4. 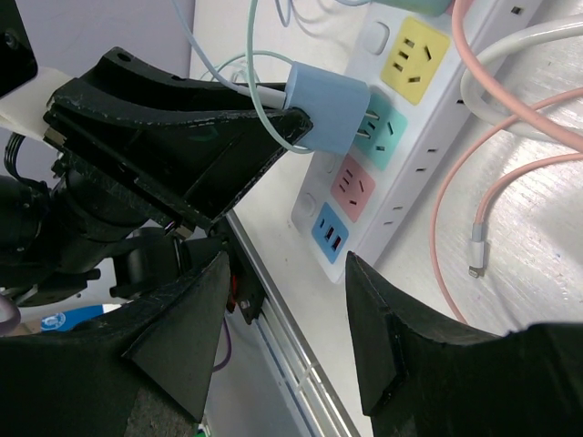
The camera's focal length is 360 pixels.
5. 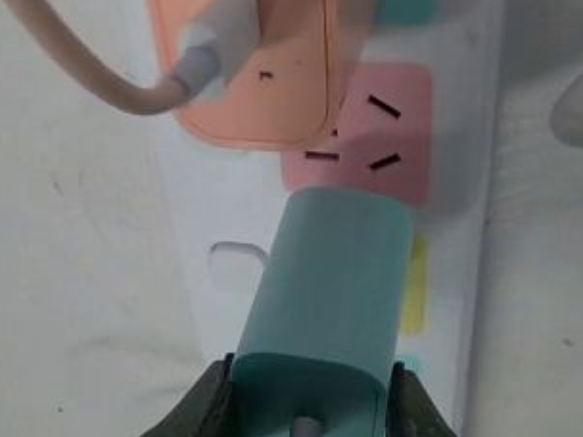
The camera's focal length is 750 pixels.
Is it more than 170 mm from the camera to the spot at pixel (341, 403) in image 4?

yes

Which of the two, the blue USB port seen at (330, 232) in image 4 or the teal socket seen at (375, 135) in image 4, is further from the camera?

the blue USB port

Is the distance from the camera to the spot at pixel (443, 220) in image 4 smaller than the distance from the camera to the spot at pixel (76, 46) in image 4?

yes

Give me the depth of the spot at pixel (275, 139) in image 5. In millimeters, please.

119 mm

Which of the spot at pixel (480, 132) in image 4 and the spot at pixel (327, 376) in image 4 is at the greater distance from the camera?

the spot at pixel (327, 376) in image 4

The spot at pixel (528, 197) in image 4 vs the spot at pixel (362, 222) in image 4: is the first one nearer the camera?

yes

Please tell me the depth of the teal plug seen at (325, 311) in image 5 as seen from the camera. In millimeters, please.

129 mm

